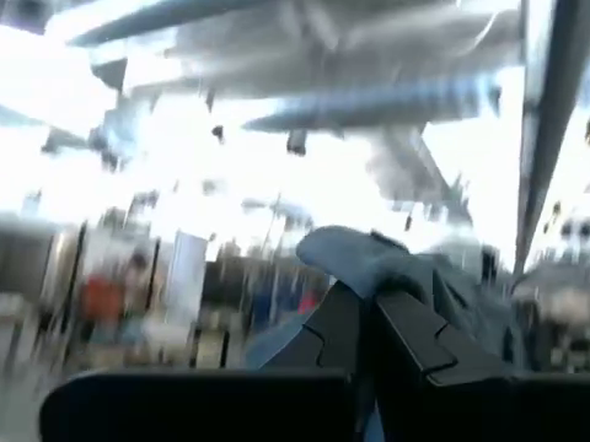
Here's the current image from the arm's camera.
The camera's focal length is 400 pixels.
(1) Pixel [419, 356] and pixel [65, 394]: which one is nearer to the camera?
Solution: pixel [65, 394]
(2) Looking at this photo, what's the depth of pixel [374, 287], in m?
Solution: 0.093
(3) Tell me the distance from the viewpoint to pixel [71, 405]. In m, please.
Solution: 0.037
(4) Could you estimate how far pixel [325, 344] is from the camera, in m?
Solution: 0.067
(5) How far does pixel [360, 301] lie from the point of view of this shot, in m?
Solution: 0.087
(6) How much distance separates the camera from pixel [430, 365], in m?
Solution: 0.059
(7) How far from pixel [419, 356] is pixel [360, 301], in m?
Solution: 0.026
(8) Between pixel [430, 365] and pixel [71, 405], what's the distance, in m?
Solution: 0.047
